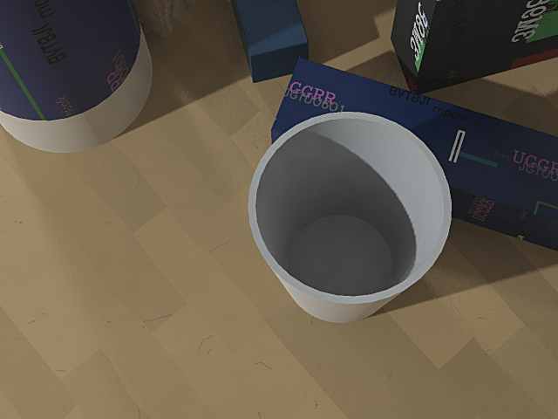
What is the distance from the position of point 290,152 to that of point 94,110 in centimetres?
11.2

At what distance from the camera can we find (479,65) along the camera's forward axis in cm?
47.1

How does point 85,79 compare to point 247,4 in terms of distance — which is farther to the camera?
point 247,4

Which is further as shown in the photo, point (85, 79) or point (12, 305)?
point (12, 305)

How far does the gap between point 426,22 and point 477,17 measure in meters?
0.023

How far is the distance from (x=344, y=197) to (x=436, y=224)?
75mm

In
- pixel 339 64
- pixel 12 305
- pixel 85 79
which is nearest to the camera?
pixel 85 79

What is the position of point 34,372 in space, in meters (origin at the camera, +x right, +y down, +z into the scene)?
(-0.116, 0.077, 0.441)

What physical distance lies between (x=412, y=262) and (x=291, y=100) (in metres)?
0.100

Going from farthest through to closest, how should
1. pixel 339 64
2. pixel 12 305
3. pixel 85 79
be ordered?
pixel 339 64 > pixel 12 305 > pixel 85 79

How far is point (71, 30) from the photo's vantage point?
1.246 feet

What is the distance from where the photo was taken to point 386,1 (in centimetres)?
50.2

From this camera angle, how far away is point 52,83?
407 millimetres

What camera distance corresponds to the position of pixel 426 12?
414 millimetres

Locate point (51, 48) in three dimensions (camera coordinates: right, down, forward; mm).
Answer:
(-94, -66, 382)

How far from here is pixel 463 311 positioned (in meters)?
0.446

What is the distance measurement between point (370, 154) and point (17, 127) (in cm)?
17.7

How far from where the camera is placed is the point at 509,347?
44.0 centimetres

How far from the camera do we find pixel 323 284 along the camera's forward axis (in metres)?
0.448

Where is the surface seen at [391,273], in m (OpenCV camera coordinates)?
(0.054, 0.031, 0.449)

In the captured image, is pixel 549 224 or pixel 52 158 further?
pixel 52 158

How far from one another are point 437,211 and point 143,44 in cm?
17.8

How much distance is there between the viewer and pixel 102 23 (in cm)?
39.5
